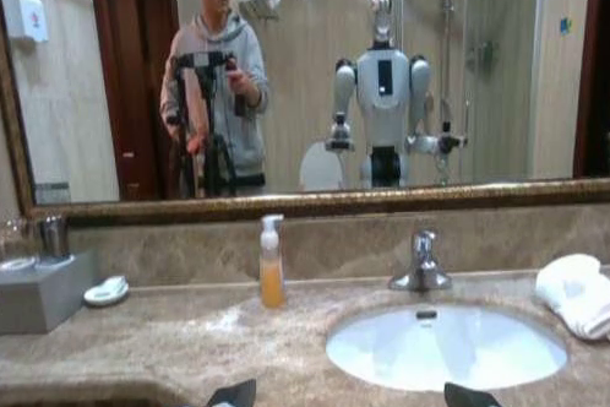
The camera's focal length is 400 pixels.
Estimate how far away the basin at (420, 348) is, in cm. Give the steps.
Physical span ≈ 35.6 cm
Edges: (326, 352), (560, 343)
Span in pixels = sqrt((560 - 326)^2 + (352 - 343)^2) = 234 px
Depth = focal length * physical span / span in pixels = 400 * 35.6 / 234 = 60.9 cm
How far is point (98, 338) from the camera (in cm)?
67.3
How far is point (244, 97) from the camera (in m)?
1.513
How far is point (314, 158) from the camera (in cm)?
181.8
